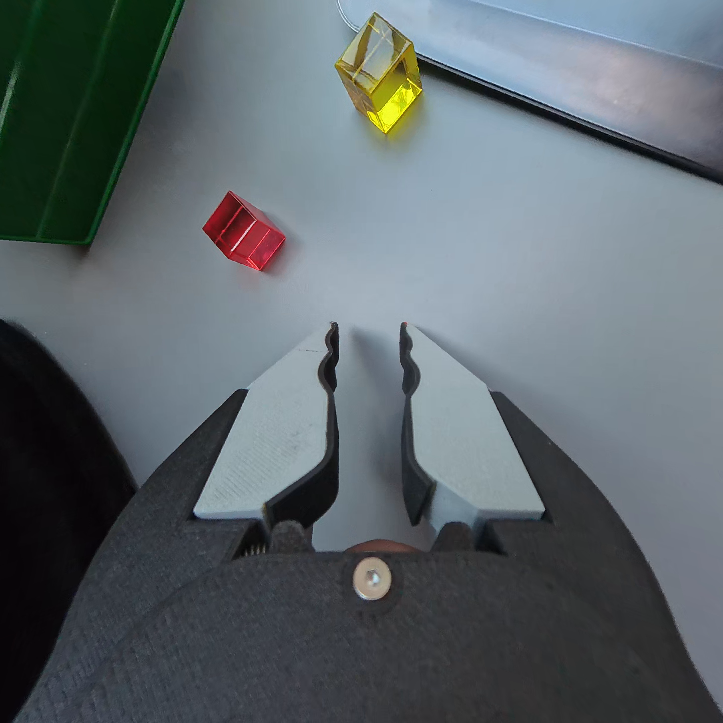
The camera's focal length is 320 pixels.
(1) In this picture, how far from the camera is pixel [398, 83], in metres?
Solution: around 0.136 m
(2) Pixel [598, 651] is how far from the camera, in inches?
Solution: around 1.7 in
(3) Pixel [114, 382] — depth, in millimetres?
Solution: around 224 mm
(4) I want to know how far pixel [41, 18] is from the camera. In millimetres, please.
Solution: around 162 mm
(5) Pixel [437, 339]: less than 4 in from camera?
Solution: nope
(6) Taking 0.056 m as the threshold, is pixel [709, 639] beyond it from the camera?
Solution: yep
